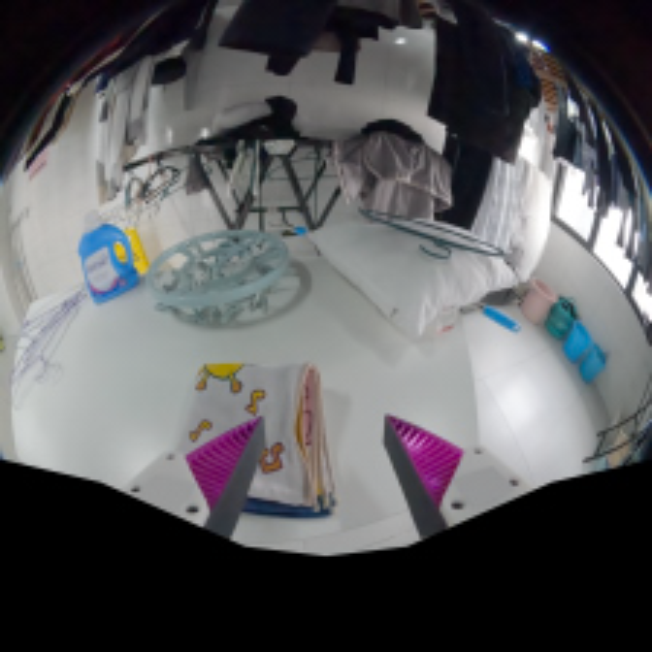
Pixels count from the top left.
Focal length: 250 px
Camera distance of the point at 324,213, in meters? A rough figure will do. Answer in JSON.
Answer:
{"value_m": 1.15}
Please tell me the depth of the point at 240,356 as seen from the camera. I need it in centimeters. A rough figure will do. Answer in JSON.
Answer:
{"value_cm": 39}
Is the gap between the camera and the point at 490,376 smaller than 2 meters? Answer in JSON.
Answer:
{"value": true}
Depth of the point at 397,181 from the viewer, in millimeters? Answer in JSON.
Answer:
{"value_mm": 948}
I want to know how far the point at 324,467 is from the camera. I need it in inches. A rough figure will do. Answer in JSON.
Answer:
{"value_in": 10}
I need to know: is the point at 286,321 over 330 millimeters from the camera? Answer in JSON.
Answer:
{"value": true}
